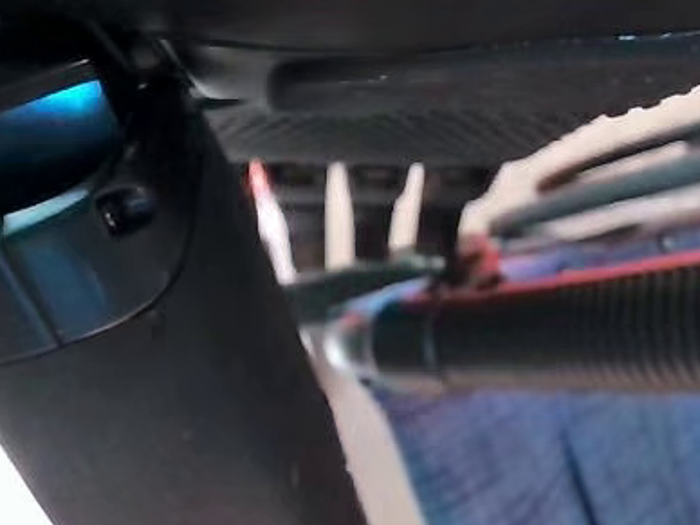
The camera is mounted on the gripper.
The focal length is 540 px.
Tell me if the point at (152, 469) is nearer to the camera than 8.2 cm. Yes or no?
yes
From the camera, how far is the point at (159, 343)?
5.7 cm
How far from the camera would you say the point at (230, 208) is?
6.1 cm
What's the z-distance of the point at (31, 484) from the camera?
5.9 cm
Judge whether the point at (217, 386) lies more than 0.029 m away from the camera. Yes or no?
yes
